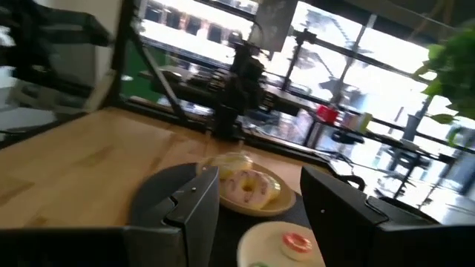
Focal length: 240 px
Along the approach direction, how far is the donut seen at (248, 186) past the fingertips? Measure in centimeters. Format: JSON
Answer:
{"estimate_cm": 28.2}
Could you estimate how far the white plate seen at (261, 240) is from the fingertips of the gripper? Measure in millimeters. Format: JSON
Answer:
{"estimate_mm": 281}
